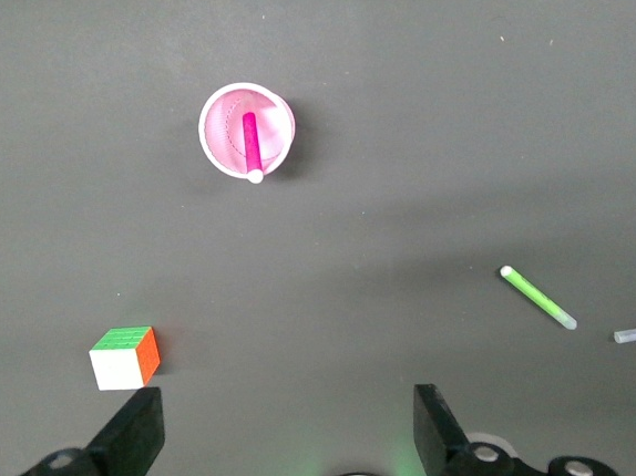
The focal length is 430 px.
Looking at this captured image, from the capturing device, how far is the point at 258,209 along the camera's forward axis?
0.538m

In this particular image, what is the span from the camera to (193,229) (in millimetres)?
547

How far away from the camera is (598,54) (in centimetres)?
48.0

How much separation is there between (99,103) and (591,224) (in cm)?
61.6

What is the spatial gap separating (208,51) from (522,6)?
34.5cm

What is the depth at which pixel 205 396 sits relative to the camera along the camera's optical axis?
24.51 inches

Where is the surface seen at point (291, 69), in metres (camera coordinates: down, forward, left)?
(-0.190, 0.489, 0.029)

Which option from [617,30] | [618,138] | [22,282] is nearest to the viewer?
[617,30]

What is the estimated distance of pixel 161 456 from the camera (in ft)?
2.158

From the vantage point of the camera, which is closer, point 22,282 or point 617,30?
point 617,30

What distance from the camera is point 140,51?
48.6 centimetres

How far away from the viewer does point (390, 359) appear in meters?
0.597

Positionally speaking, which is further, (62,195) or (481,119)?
(62,195)

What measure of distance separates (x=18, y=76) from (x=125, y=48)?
132 millimetres

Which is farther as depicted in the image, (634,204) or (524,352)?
(524,352)

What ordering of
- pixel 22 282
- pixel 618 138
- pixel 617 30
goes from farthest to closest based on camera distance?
1. pixel 22 282
2. pixel 618 138
3. pixel 617 30

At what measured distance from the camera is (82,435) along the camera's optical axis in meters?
0.648

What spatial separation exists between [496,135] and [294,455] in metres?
0.540

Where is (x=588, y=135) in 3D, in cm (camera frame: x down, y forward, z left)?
(-12.0, 50.5, -31.8)

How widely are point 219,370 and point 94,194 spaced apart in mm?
290

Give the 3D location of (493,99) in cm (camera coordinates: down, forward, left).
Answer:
(-15.9, 49.5, -20.1)

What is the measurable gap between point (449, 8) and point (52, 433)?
79.9cm

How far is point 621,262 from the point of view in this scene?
551mm
